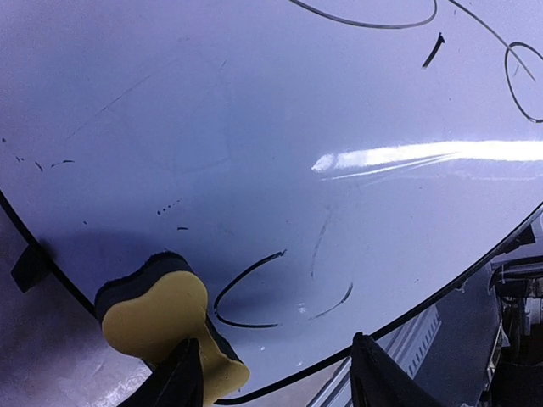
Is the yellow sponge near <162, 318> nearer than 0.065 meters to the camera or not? nope
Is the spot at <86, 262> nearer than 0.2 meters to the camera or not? yep
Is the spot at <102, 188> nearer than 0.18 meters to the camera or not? yep
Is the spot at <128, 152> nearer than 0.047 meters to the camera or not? nope
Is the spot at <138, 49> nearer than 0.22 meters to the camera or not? yep
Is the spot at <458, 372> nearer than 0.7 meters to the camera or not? yep
